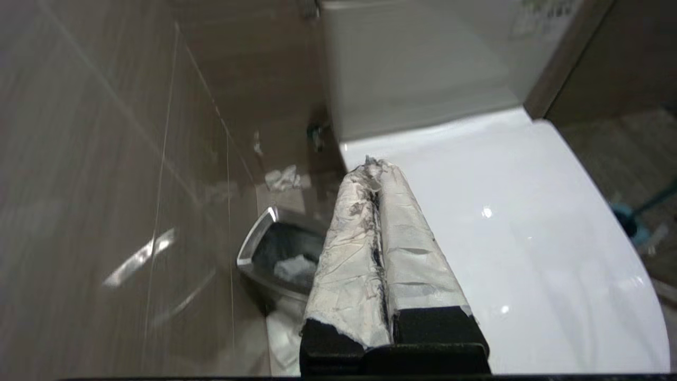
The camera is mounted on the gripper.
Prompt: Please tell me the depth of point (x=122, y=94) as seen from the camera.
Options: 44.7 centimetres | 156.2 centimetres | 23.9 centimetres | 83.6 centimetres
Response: 44.7 centimetres

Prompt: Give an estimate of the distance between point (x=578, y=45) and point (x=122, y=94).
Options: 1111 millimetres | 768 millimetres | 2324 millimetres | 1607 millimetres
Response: 1111 millimetres

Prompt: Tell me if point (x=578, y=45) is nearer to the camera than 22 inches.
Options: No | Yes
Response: No

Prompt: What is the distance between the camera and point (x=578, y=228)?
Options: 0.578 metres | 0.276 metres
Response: 0.578 metres

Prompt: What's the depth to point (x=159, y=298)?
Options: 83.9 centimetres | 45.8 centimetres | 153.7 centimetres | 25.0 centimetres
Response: 45.8 centimetres

